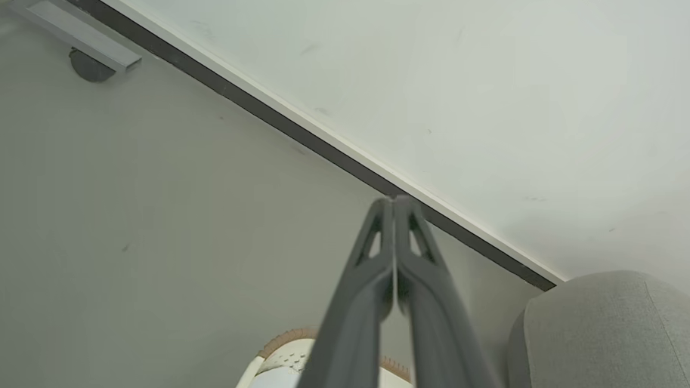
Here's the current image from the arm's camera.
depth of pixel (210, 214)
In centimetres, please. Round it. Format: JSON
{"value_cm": 62}
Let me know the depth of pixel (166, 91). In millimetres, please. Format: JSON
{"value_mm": 717}
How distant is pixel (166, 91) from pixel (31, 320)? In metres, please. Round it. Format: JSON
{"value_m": 0.44}
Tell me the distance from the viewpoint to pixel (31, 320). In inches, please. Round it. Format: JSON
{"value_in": 17}
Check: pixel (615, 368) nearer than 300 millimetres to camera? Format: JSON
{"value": false}
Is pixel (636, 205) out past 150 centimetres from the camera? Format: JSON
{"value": false}
